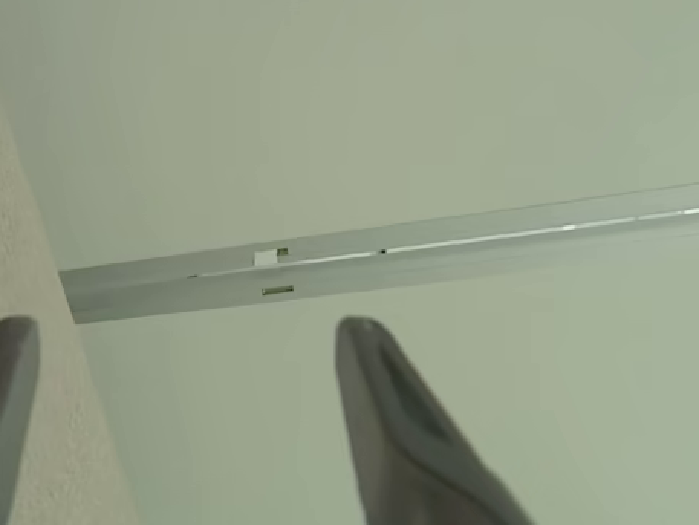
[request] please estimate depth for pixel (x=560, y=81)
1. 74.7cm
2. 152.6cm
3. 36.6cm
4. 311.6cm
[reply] 1
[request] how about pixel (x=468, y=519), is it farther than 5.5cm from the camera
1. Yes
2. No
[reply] 1
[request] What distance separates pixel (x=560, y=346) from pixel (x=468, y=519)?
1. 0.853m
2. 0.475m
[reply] 1
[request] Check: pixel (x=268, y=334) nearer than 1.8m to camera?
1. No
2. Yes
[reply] 2
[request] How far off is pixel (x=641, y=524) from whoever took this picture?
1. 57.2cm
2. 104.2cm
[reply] 2
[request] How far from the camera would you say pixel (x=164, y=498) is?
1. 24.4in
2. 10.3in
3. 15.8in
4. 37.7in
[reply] 4
